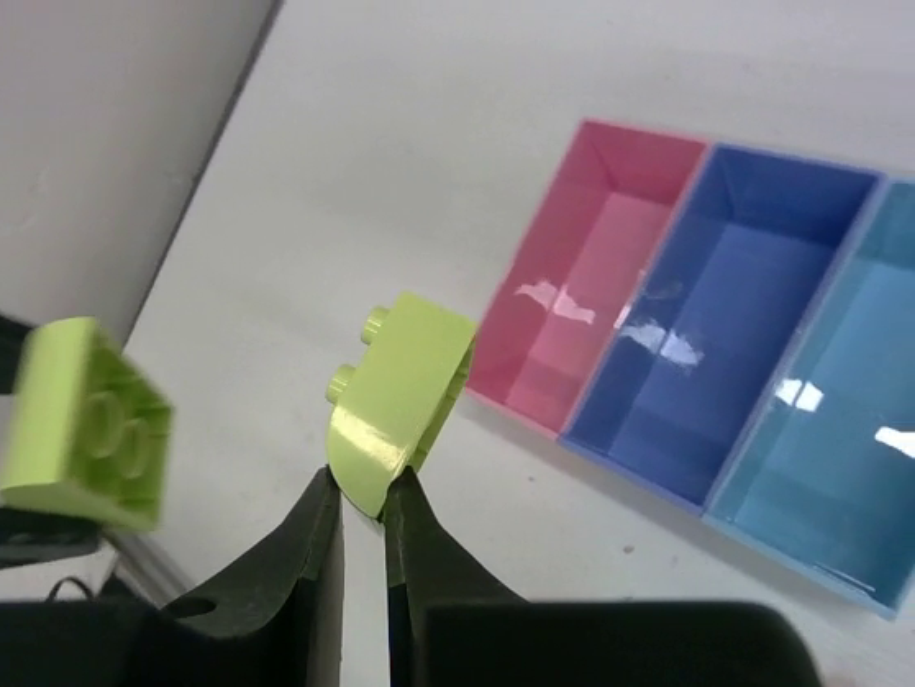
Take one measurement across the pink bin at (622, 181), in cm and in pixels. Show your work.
Physical size ≈ 17.8 cm
Edge pixels: (505, 409), (647, 131)
Size in pixels = √((647 - 505)² + (409 - 131)²) = 312 px
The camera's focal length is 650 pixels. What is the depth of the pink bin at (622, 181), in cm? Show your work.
Depth = focal length · physical size / size in pixels = 650 · 17.8 / 312 = 37.1 cm
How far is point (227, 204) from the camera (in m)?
0.631
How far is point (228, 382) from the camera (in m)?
0.574
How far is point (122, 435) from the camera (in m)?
0.123
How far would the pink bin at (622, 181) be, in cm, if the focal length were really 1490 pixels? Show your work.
Depth = focal length · physical size / size in pixels = 1490 · 17.8 / 312 = 85.0 cm
